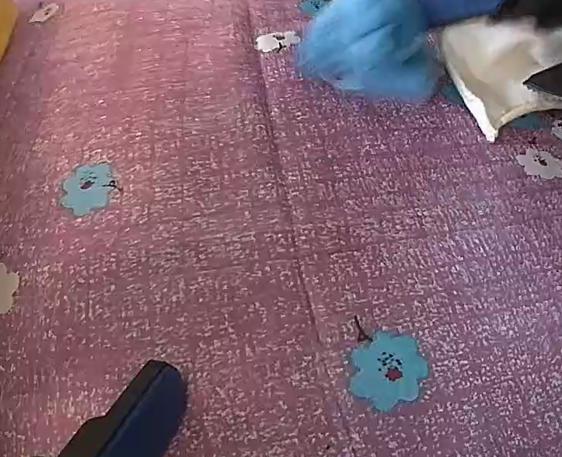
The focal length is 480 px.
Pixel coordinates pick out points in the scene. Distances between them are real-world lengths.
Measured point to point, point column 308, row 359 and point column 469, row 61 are 0.14 metres apart.
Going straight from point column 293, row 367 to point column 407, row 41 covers 0.13 metres.
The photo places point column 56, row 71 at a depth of 0.20 metres.
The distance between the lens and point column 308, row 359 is 0.12 metres.
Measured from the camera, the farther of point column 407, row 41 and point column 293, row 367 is point column 407, row 41.
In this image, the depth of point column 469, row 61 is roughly 0.18 metres.
